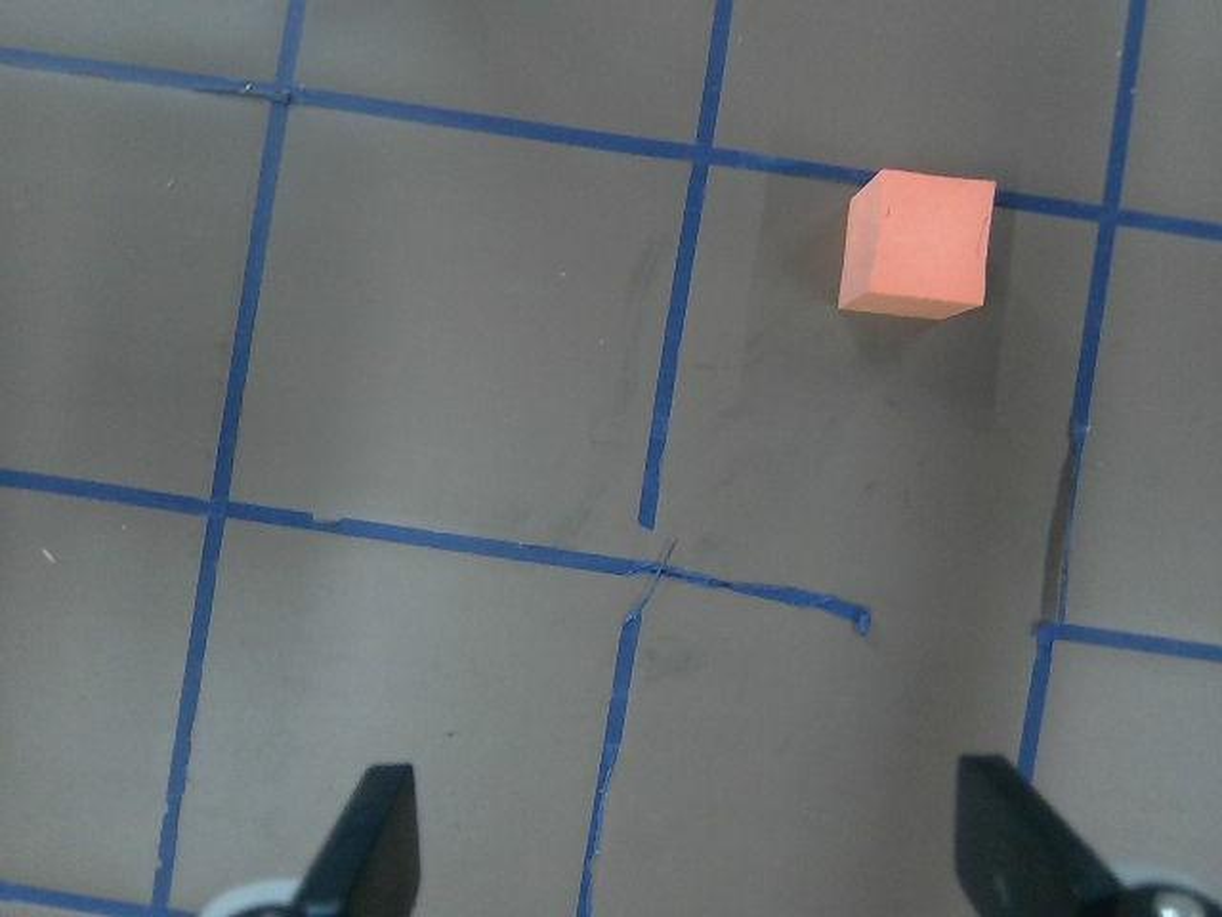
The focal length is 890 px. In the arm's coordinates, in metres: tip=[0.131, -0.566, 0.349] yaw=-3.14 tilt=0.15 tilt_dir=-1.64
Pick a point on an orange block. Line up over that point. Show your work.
Orange block: at (919, 228)
Where the gripper would land: (636, 593)
Offset right in the picture ≈ 0.144 m
Offset up in the picture ≈ 0.186 m
Picture right, in the arm's axes = (cos(yaw), sin(yaw)) = (cos(-3.14), sin(-3.14)) = (-1.000, -0.002)
Picture up, in the arm's axes = (-sin(yaw), cos(yaw)) = (0.002, -1.000)
Move = offset right * picture right + offset up * picture up = 0.144 * (-1.000, -0.002) + 0.186 * (0.002, -1.000) = (-0.144, -0.186) m
Goal = tip + move = (0.131, -0.566) + (-0.144, -0.186) = (-0.013, -0.752) m
Distance to move = sqrt((-0.144)^2 + (-0.186)^2) = 0.235 m
Lined up to begin with (within 0.02 m)? 0.235 >= 0.02, so no
